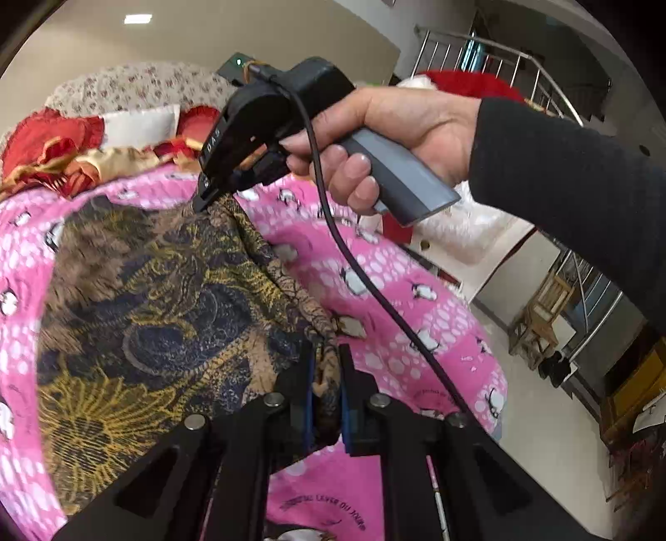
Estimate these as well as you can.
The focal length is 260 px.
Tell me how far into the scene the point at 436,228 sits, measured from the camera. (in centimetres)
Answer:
56.8
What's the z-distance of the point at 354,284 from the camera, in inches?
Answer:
14.3
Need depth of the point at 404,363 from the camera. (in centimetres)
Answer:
27.9
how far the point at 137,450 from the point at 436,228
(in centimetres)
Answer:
64.9
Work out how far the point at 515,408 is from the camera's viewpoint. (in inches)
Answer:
36.7
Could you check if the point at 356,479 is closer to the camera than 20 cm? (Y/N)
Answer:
Y.
